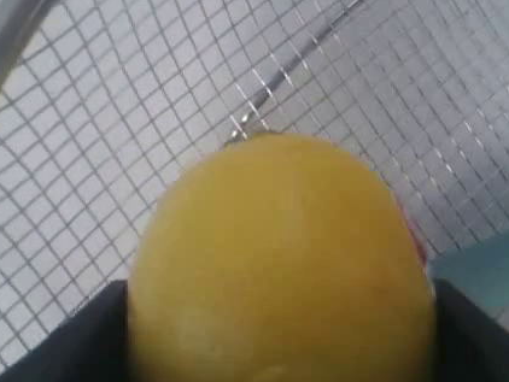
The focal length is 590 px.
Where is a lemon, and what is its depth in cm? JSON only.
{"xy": [281, 317], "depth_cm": 8.8}
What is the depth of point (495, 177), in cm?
18.2
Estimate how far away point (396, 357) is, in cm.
9.1
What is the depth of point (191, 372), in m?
0.089
